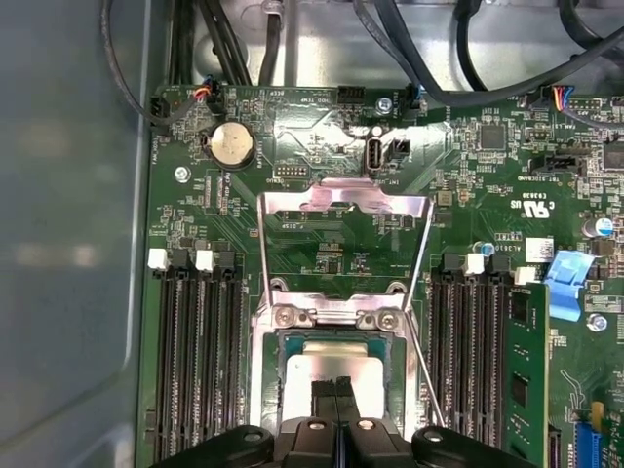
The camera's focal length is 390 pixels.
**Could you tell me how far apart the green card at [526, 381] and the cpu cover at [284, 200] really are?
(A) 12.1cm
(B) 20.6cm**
(A) 12.1cm

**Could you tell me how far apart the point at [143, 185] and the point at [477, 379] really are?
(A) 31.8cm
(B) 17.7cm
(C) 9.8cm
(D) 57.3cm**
(B) 17.7cm

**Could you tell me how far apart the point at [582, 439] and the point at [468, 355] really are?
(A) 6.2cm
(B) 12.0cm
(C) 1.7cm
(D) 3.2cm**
(A) 6.2cm

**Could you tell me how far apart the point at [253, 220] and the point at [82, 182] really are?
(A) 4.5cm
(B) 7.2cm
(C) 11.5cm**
(B) 7.2cm

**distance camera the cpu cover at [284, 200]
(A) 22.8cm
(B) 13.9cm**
(B) 13.9cm

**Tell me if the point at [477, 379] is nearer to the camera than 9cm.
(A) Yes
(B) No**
(B) No

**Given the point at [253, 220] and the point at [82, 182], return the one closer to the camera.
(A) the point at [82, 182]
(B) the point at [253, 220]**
(A) the point at [82, 182]

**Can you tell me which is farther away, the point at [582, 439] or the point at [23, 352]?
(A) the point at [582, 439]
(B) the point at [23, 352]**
(A) the point at [582, 439]

